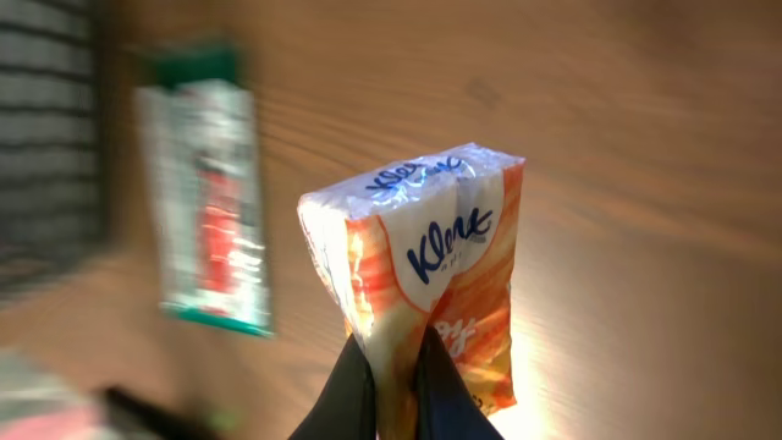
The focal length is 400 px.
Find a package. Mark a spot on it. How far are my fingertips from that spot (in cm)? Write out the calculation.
Where the fingertips would meet: at (386, 364), depth ≈ 9.5 cm
Package: at (197, 104), depth ≈ 37.3 cm
Forward = object depth - fingertip depth = 37.3 - 9.5 = 27.8 cm
Right of the fingertips ≈ -18.0 cm
Down from the fingertips ≈ -14.3 cm
Straight-line distance = √(forward² + right² + down²) = √(27.8² + (-18.0)² + (-14.3)²) = 36.1 cm
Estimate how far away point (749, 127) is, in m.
0.22
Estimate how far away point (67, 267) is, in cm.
48.1
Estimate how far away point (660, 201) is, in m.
0.25
